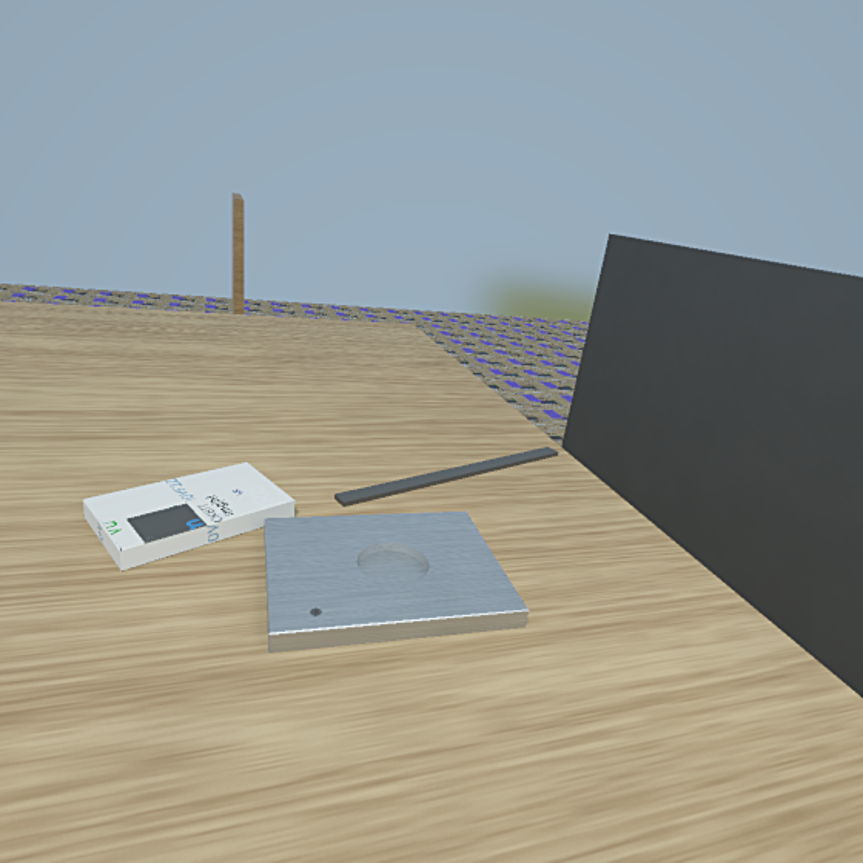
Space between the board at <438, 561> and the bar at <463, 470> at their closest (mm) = 27
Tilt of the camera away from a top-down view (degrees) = 68
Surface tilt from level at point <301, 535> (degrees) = 0
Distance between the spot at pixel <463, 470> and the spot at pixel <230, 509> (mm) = 170
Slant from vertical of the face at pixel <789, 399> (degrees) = 0
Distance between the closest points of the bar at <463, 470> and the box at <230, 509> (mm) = 32
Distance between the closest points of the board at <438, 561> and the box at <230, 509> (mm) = 6
